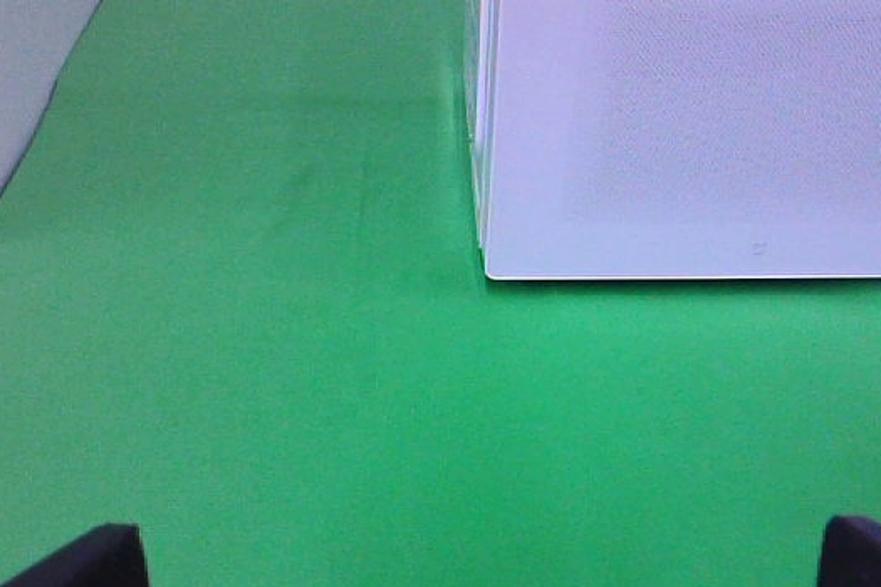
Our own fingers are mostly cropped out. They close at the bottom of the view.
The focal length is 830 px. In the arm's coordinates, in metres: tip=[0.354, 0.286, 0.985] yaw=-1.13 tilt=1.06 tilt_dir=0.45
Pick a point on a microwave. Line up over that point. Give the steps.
Microwave: at (761, 133)
Where the gripper would land: below the image
Gap right in the image ~ 0.155 m
Gap up in the image ~ 0.348 m
Image right, in the arm's axes = (cos(yaw), sin(yaw)) = (cos(-1.13), sin(-1.13)) = (0.427, -0.904)
Image up, in the arm's axes = (-sin(yaw), cos(yaw)) = (0.904, 0.427)
Move = gap right * image right + gap up * image up = 0.155 * (0.427, -0.904) + 0.348 * (0.904, 0.427) = (0.381, 0.008) m
New position = tip + move = (0.354, 0.286) + (0.381, 0.008) = (0.735, 0.294) m
Length of the move = sqrt(0.381**2 + 0.008**2) = 0.381 m
Already lined up (within 0.02 m)? 0.381 >= 0.02, so no
